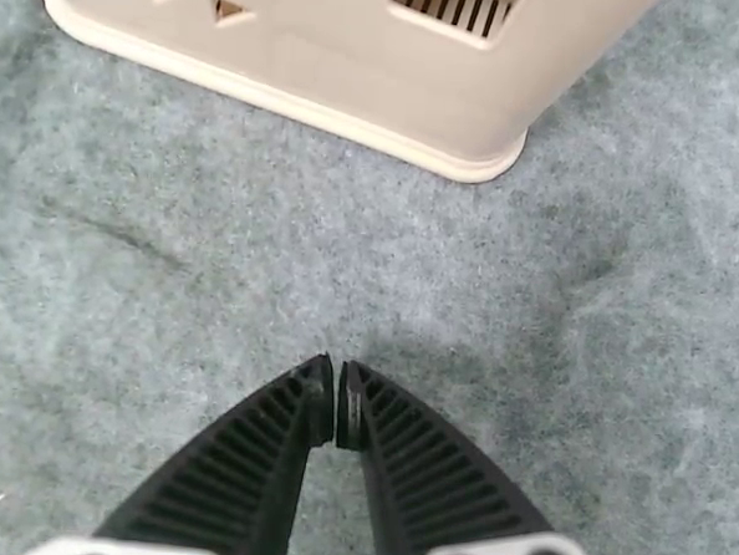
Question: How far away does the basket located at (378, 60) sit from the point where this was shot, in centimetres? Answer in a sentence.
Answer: Looking through the camera, the basket located at (378, 60) is about 12.9 cm away.

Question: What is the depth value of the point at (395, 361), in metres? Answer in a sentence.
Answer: The distance between the lens and the point at (395, 361) is 0.151 m.

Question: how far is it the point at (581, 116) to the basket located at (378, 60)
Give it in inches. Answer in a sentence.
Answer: The vector from the point at (581, 116) to the basket located at (378, 60) has a length of 3.2 in.

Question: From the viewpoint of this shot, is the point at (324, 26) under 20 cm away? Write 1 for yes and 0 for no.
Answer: 1

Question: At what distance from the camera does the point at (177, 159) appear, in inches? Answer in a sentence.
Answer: Looking through the camera, the point at (177, 159) is about 6.1 in away.

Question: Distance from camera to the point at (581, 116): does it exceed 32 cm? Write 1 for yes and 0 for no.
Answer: 0

